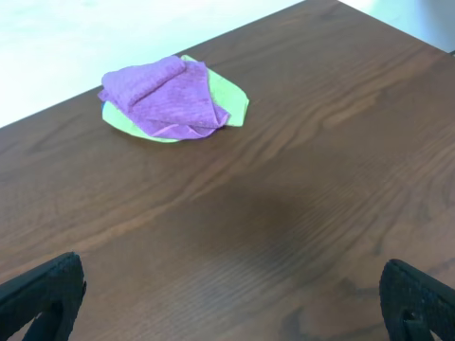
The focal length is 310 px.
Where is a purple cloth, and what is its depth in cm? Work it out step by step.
Pixel: (157, 91)
Endpoints: (153, 63), (172, 138)
Span in the image = √((172 − 153)² + (138 − 63)²) = 77 px
True span ≈ 12.2 cm
Distance = focal length × true span ÷ span in the image = 310 × 12.2 ÷ 77 = 49.1 cm
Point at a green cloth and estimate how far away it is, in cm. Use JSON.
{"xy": [228, 96], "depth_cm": 48.5}
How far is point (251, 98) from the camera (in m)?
0.519
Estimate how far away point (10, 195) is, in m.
0.461
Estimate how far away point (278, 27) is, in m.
0.645
